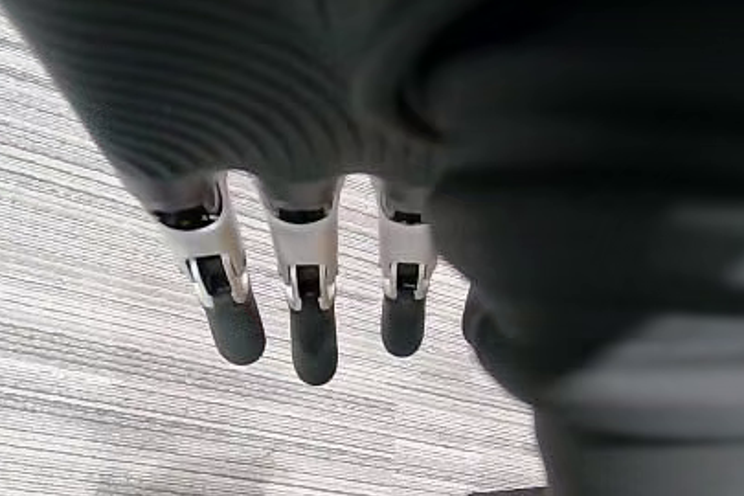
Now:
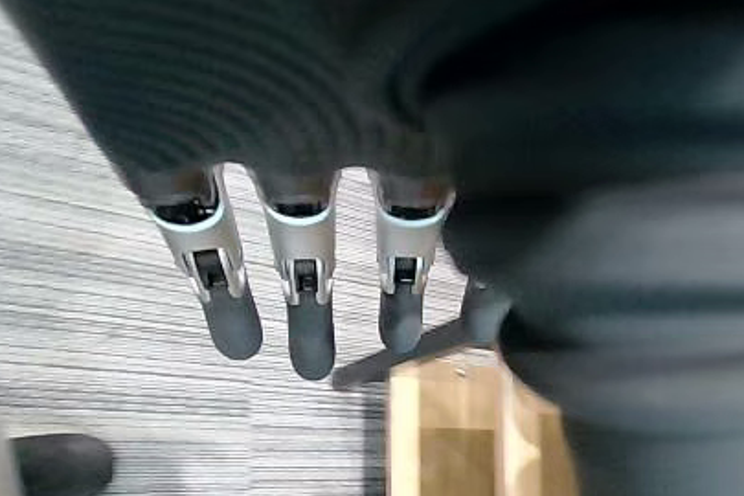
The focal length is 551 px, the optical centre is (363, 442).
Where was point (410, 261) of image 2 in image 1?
on the gripper
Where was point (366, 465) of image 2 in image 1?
out of view
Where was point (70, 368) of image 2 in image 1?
[234, 477]
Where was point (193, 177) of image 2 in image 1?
on the gripper
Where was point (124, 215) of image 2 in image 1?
hidden
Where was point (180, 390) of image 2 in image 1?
out of view
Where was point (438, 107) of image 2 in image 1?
on the gripper
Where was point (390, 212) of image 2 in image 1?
on the gripper
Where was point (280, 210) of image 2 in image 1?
on the gripper
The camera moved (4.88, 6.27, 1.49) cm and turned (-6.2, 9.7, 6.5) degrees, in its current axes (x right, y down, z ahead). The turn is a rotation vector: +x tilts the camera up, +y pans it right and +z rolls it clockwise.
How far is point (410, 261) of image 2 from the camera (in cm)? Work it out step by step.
Match in image 1: it moves with the camera, so can't triangulate
Estimated depth ≈ 14.7 cm
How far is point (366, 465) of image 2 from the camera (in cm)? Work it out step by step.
Match in image 1: out of view, so can't triangulate
Estimated depth ≈ 63.6 cm
